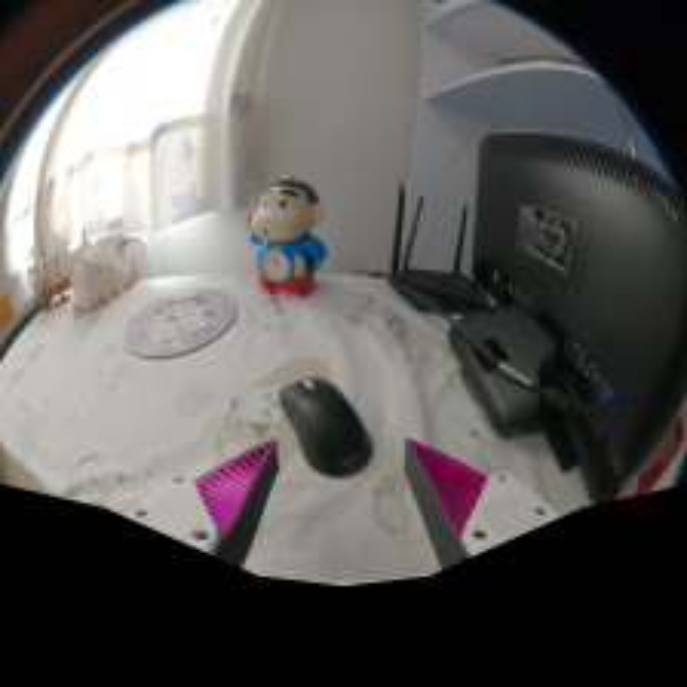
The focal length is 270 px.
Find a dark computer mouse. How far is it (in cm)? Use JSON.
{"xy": [332, 437], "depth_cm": 24.0}
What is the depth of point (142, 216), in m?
0.563
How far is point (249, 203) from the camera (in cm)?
70.9
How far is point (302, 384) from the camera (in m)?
0.287
